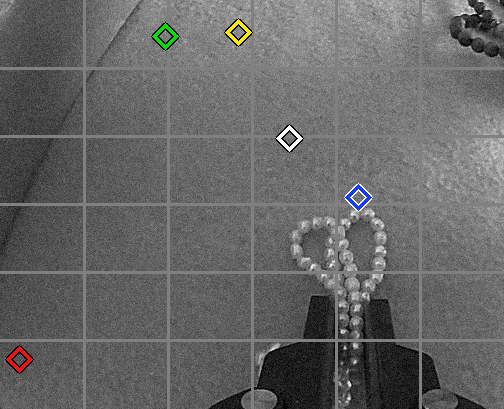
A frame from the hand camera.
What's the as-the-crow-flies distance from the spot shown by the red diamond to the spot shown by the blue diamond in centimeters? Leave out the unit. 11.9
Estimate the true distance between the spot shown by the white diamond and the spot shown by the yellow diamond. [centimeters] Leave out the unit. 5.9
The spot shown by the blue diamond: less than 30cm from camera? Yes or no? Yes.
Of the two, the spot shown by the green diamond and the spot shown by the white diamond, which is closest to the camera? spot shown by the white diamond
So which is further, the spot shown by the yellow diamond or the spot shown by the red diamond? spot shown by the yellow diamond
